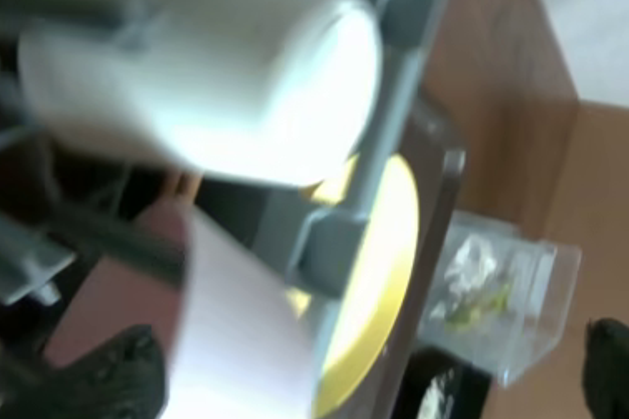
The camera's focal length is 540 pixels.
How far ahead along the tool axis is the white cup at pixel (237, 100) from the TCP?

5.9cm

The yellow plate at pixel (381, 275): how far in front of the fingers, along the direction the hand points?

27.1cm

In which lateral direction, left or right, does the yellow plate sit relative to the gripper?

right

Is the white cup at pixel (237, 100) to the gripper's left or to its right?

left

